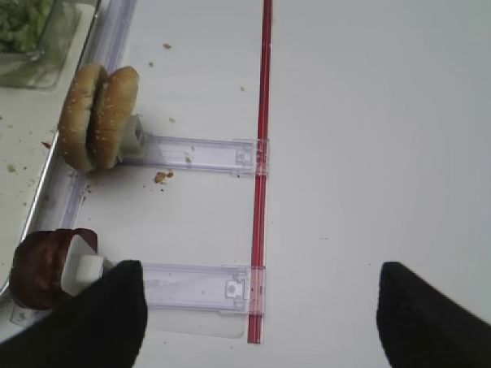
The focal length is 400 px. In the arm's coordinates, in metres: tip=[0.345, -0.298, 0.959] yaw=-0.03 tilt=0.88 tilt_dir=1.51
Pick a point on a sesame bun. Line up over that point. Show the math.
Sesame bun: at (89, 79)
Spot straight below the gripper: (249, 359)
Gap right in the picture ≈ -0.127 m
Gap up in the picture ≈ 0.189 m
Picture right, in the arm's axes = (cos(yaw), sin(yaw)) = (cos(-0.03), sin(-0.03)) = (1.000, -0.030)
Picture up, in the arm's axes = (-sin(yaw), cos(yaw)) = (0.030, 1.000)
Move = gap right * picture right + gap up * picture up = -0.127 * (1.000, -0.030) + 0.189 * (0.030, 1.000) = (-0.121, 0.193) m
Target = tip + move = (0.345, -0.298) + (-0.121, 0.193) = (0.224, -0.105) m
Distance to move = sqrt((-0.121)^2 + 0.193^2) = 0.228 m
Lined up already (within 0.02 m)? 0.228 >= 0.02, so no
